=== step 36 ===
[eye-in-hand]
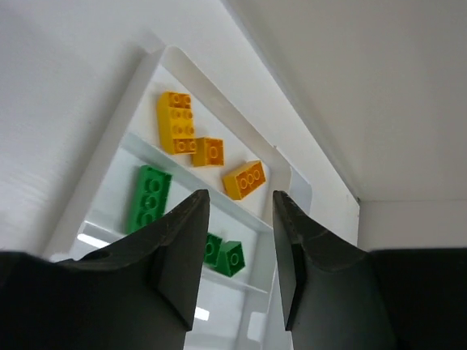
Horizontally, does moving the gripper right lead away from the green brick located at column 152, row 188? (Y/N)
Y
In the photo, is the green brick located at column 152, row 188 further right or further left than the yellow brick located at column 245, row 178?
Left
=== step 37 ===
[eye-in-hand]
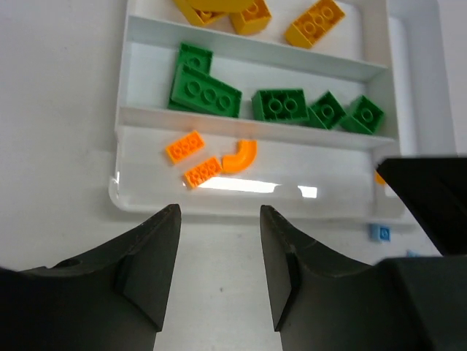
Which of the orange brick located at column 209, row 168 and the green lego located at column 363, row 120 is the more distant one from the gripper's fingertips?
The green lego
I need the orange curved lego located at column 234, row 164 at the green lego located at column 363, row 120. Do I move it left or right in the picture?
Right
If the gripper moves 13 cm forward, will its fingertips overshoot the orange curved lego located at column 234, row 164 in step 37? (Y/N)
Y
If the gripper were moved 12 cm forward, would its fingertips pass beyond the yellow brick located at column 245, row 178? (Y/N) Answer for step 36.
N
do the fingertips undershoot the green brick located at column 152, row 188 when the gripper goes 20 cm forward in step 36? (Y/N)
N
